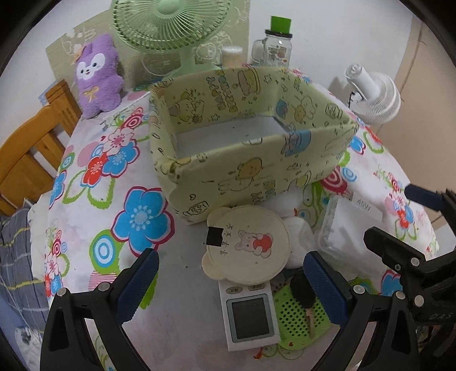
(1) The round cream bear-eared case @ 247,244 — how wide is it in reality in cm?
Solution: Roughly 7.3 cm.
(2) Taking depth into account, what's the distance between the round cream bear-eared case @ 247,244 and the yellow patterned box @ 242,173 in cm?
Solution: About 6.1 cm, straight-line.
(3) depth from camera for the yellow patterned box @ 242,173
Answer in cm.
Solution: 12.6 cm, roughly.
